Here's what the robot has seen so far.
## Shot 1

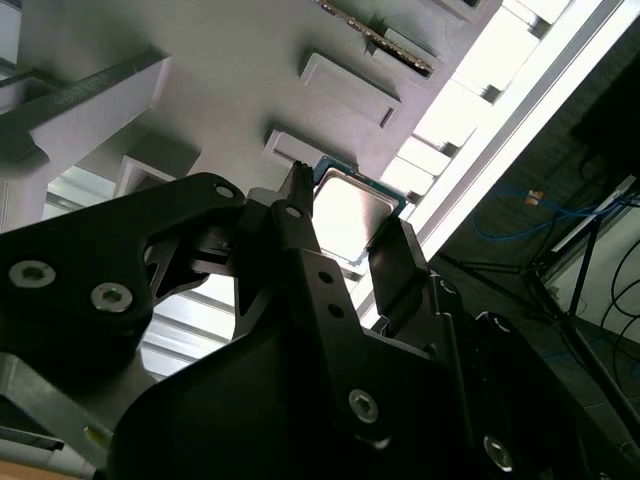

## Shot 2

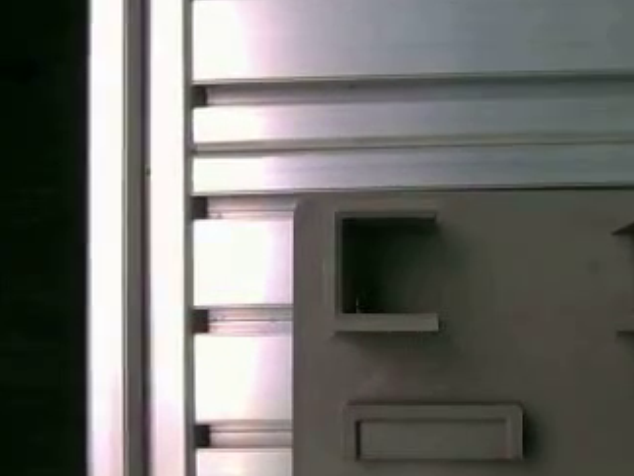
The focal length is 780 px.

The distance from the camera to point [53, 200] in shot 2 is 119 centimetres.
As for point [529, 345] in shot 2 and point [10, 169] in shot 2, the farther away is point [10, 169] in shot 2.
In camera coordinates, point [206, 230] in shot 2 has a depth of 28 centimetres.
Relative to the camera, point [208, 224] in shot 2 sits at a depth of 28 centimetres.
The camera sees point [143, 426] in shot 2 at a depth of 28 centimetres.
